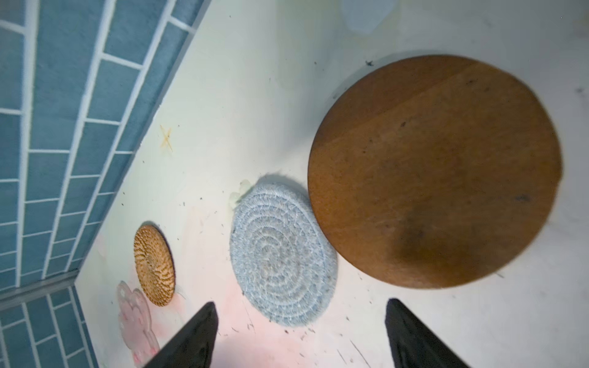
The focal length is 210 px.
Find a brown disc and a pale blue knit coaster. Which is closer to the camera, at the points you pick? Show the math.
Brown disc: at (436, 171), depth: about 10.2 cm
Pale blue knit coaster: at (283, 253), depth: about 16.4 cm
Depths: 10.2 < 16.4
Answer: brown disc
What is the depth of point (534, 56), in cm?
8.6
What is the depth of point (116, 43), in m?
0.207
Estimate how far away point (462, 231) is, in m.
0.099
